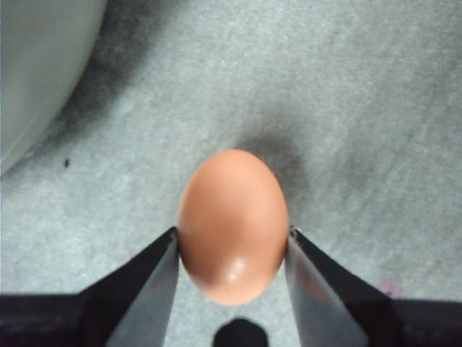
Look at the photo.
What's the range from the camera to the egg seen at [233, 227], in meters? Approximately 0.109 meters.
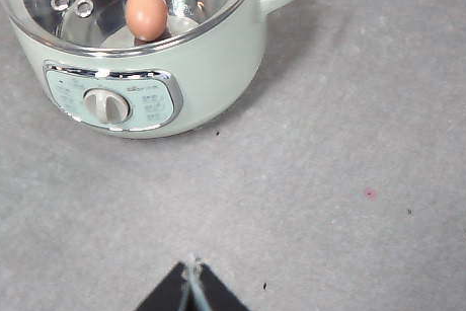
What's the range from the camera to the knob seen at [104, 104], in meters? Approximately 0.382 meters.
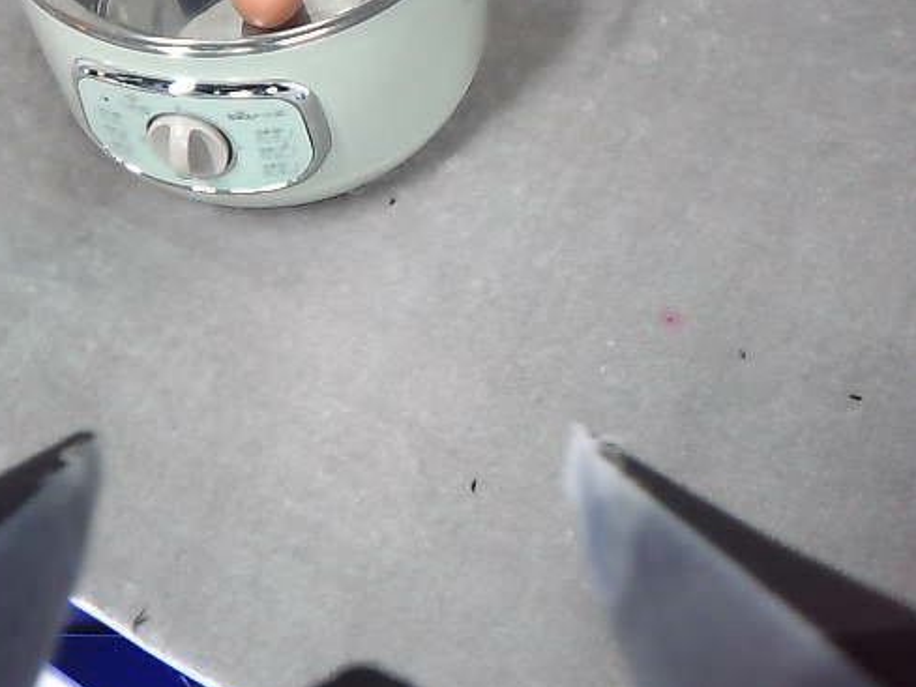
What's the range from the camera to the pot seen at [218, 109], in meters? Approximately 0.372 meters.
